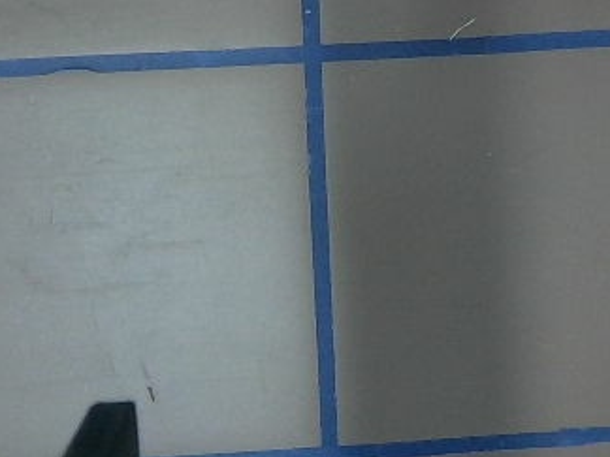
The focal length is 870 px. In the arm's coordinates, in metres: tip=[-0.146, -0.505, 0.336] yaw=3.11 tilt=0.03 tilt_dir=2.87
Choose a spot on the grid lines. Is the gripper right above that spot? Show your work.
Grid lines: at (305, 47)
Going straight down, the gripper lands at: (335, 140)
Offset right in the image ~ -0.017 m
Offset up in the image ~ 0.052 m
Image right, in the arm's axes = (cos(yaw), sin(yaw)) = (cos(3.11), sin(3.11)) = (-1.000, 0.032)
Image up, in the arm's axes = (-sin(yaw), cos(yaw)) = (-0.032, -1.000)
Move = offset right * image right + offset up * image up = -0.017 * (-1.000, 0.032) + 0.052 * (-0.032, -1.000) = (0.015, -0.053) m
Goal = tip + move = (-0.146, -0.505) + (0.015, -0.053) = (-0.131, -0.558) m
Distance to move = sqrt(0.015**2 + (-0.053)**2) = 0.055 m
Lined up (within 0.02 m)? 0.055 >= 0.02, so no
